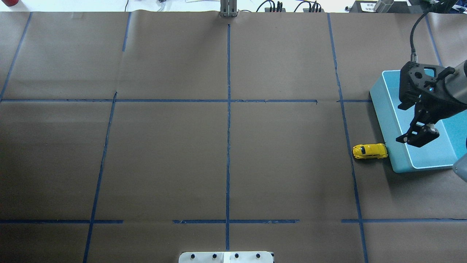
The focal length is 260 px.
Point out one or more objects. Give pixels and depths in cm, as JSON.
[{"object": "yellow beetle toy car", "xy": [376, 150], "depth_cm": 79.8}, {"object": "aluminium frame post", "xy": [228, 8], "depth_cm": 99.3}, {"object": "red cylinder", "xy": [10, 3], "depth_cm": 116.0}]
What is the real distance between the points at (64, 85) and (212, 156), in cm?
59.7
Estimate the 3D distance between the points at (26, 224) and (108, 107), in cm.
41.7
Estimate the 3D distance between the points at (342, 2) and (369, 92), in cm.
55.7
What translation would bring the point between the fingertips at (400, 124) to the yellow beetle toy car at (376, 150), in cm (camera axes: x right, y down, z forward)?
3.5, 7.9, 16.6
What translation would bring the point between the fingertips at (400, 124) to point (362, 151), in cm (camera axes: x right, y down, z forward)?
-1.1, 8.0, 16.7
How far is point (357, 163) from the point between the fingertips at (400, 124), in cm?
22.6
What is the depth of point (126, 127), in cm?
85.8
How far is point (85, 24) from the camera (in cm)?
101.8
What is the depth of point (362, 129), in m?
0.860
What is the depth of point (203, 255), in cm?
70.8
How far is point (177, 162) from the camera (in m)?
0.821
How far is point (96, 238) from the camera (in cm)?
73.6
